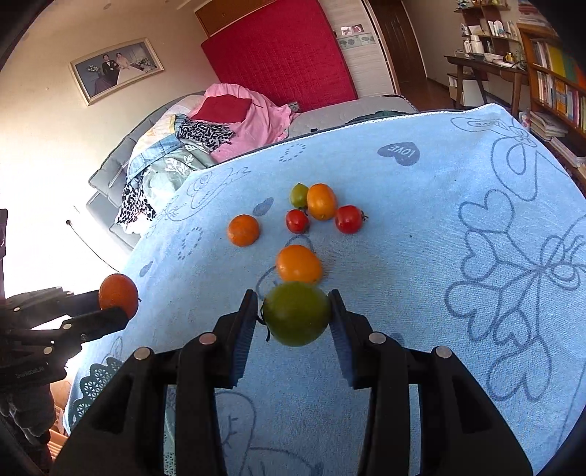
- In terms of distance from the camera, by what margin does pixel column 300, row 80 exceed pixel column 406, row 169? Report lengths in m. Use a full sentence.
- Depth-wise, pixel column 300, row 80 exceeds pixel column 406, row 169 by 2.150 m.
- Is it more than 1 m from the camera to pixel column 318, row 85?
- Yes.
- Next: depth of pixel column 279, row 104 minus depth of pixel column 112, row 301. Report lengths in m. Use a full sentence.
- Subtracting the depth of pixel column 112, row 301 from that of pixel column 279, row 104 gives 2.589 m.
- Do you think pixel column 288, row 294 or pixel column 413, row 352 is closer to the camera? Use a full sentence.
- Looking at pixel column 288, row 294 and pixel column 413, row 352, the camera sits closer to pixel column 413, row 352.
